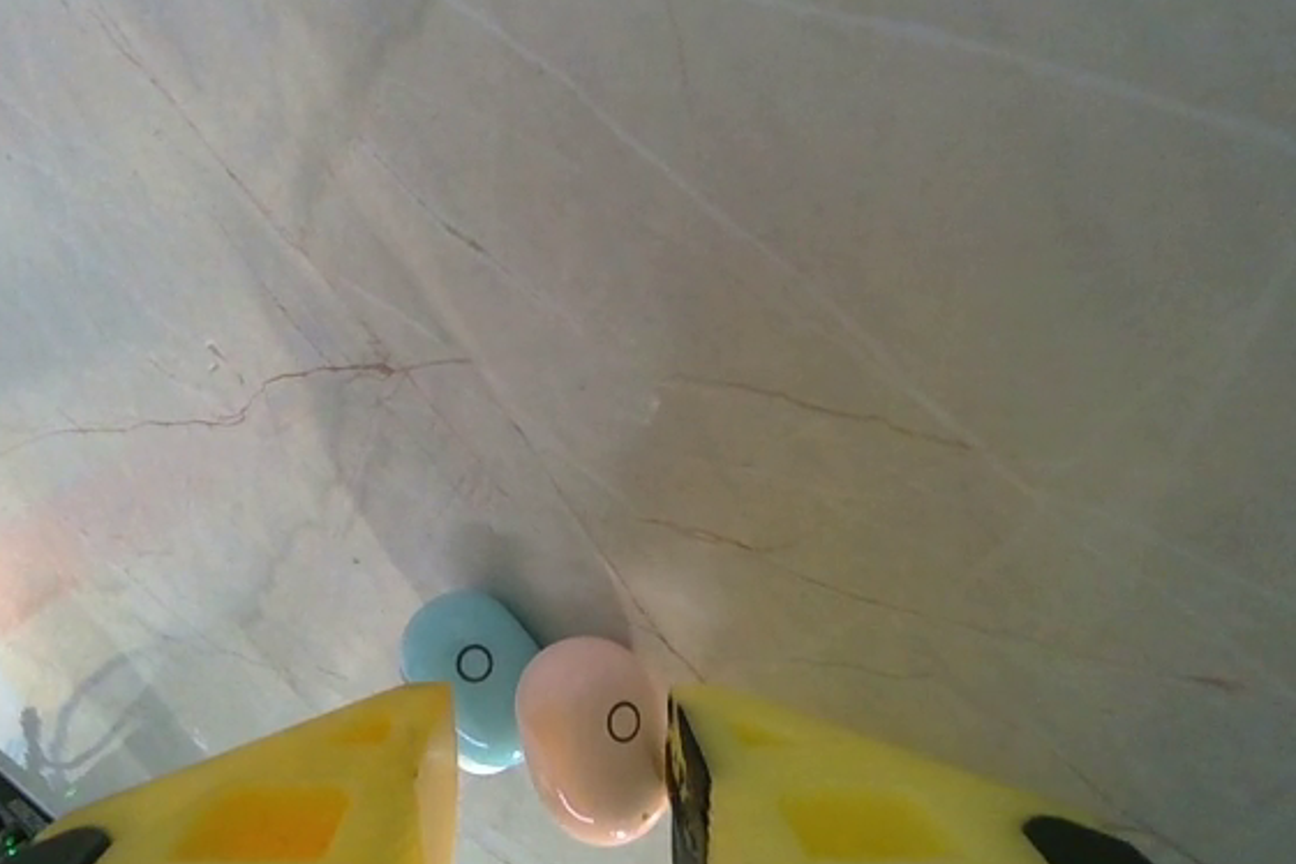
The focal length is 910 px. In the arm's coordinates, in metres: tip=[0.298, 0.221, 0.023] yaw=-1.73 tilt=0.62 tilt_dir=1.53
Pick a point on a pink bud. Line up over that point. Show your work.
Pink bud: pixel (597, 738)
Spot straight below the gripper: (563, 727)
Gap right in the image: about 0.003 m
Gap up in the image: about 0.000 m
Image right, in the arm's axes = (cos(yaw), sin(yaw)) = (cos(-1.73), sin(-1.73)) = (-0.159, -0.987)
Image up, in the arm's axes = (-sin(yaw), cos(yaw)) = (0.987, -0.159)
Move = gap right * image right + gap up * image up = 0.003 * (-0.159, -0.987) + 0.000 * (0.987, -0.159) = (0.000, -0.003) m
Target = tip + move = (0.298, 0.221) + (0.000, -0.003) = (0.298, 0.218) m
Distance to move = sqrt(0.000^2 + (-0.003)^2) = 0.003 m
Lined up to begin with (within 0.02 m)? 0.003 < 0.02, so yes
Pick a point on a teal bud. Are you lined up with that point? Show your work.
Teal bud: pixel (463, 666)
Spot straight below the gripper: (563, 727)
Gap right in the image: about -0.016 m
Gap up in the image: about -0.003 m
Image right, in the arm's axes = (cos(yaw), sin(yaw)) = (cos(-1.73), sin(-1.73)) = (-0.159, -0.987)
Image up, in the arm's axes = (-sin(yaw), cos(yaw)) = (0.987, -0.159)
Move = gap right * image right + gap up * image up = -0.016 * (-0.159, -0.987) + (-0.003) * (0.987, -0.159) = (0.000, 0.016) m
Target = tip + move = (0.298, 0.221) + (0.000, 0.016) = (0.298, 0.237) m
Distance to move = sqrt(0.000^2 + 0.016^2) = 0.016 m
Lined up (within 0.02 m)? 0.016 < 0.02, so yes
